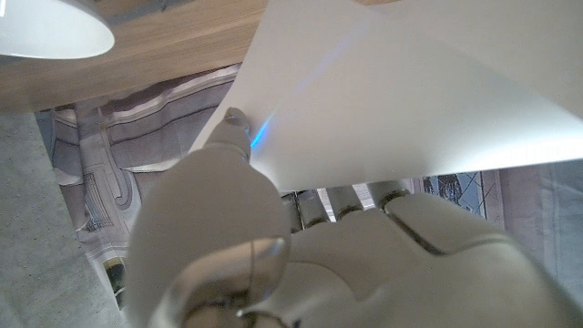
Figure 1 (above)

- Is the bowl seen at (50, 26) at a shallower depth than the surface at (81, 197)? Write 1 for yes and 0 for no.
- 1
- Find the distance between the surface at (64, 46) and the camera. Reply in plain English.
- The distance between the lens and the surface at (64, 46) is 0.229 m.
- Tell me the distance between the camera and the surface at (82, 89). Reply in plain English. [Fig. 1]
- From the look of it, the surface at (82, 89) is 0.544 m from the camera.
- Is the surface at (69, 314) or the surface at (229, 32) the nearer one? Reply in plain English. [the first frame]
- In the comparison between the surface at (69, 314) and the surface at (229, 32), the closer to the camera is the surface at (229, 32).
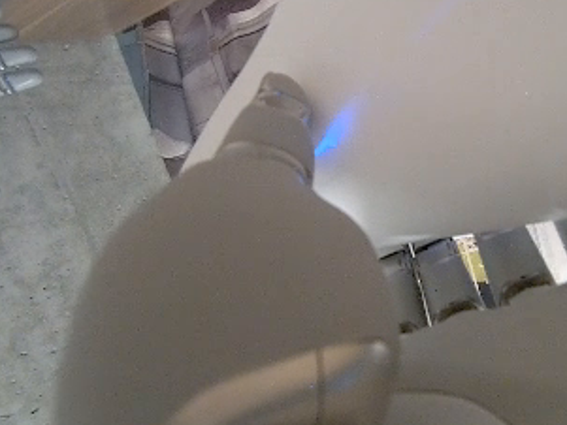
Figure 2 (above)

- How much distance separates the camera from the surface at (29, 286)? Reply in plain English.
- From where the picture was taken, the surface at (29, 286) is about 0.809 m away.
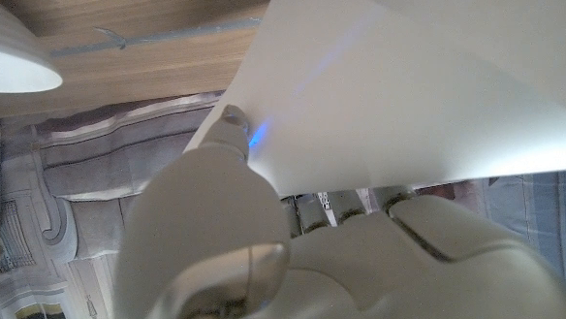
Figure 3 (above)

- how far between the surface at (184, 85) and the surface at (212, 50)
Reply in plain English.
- The Euclidean distance from the surface at (184, 85) to the surface at (212, 50) measures 0.190 m.
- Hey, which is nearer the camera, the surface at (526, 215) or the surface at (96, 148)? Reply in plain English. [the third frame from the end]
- In the depth comparison of the surface at (526, 215) and the surface at (96, 148), the closer one is the surface at (526, 215).
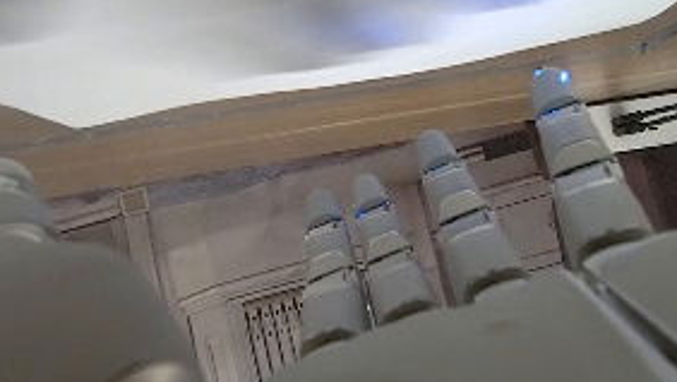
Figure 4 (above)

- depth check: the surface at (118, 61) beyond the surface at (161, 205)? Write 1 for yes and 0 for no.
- 0
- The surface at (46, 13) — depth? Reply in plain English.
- The camera is separated from the surface at (46, 13) by 0.143 m.
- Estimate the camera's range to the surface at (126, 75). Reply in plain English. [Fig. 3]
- The distance between the camera and the surface at (126, 75) comes out to 0.408 m.
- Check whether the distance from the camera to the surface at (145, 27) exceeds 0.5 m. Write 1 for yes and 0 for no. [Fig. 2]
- 1
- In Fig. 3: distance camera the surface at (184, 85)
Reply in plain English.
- The distance from the camera to the surface at (184, 85) is 0.504 m.
